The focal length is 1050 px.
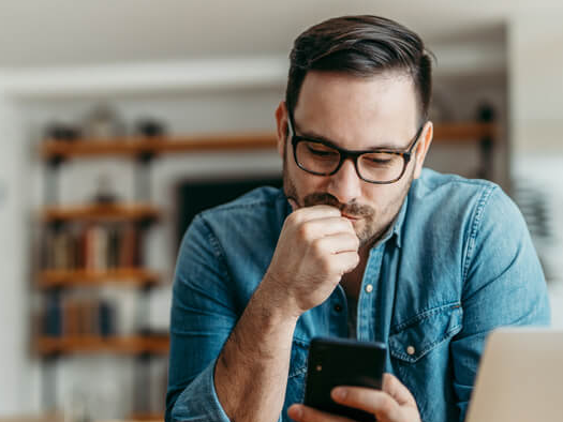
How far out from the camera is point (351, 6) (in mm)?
5105

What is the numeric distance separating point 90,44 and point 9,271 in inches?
63.1

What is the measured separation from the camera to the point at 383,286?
1.53 meters

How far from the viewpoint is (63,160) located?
667 cm

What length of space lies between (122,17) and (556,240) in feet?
7.79

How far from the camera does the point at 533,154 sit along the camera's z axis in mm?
5194

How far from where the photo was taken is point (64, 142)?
654 cm

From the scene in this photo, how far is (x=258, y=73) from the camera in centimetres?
612

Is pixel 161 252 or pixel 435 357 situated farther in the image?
pixel 161 252

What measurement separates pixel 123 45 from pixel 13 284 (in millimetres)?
1745

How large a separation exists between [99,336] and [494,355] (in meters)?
5.58

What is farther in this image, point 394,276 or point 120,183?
point 120,183

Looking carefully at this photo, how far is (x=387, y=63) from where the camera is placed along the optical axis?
1458 millimetres

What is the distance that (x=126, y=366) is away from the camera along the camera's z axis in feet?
21.4

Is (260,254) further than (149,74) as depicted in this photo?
No

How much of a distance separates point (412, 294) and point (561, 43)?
4.00 m

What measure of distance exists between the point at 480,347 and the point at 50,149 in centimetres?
541

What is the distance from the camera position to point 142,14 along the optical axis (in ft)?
16.8

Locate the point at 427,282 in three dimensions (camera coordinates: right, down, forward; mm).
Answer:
(205, 100, 1499)

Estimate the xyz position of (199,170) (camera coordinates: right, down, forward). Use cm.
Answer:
(-51, -25, 658)

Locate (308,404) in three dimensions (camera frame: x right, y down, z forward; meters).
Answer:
(0.03, 0.21, 1.13)
